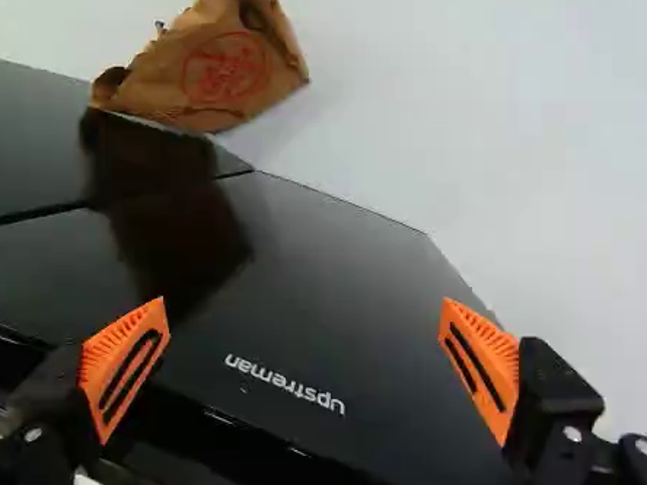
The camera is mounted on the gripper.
Of the brown paper bag @ (214, 64) and the spot at (18, 80), is the latter farther from the camera?
Answer:
No.
Depth estimate for the spot at (277, 9), please. A rough figure will do.
Answer:
621 millimeters.
Need depth of the spot at (61, 443) from the camera. A rough figure will do.
Answer:
100 millimeters.
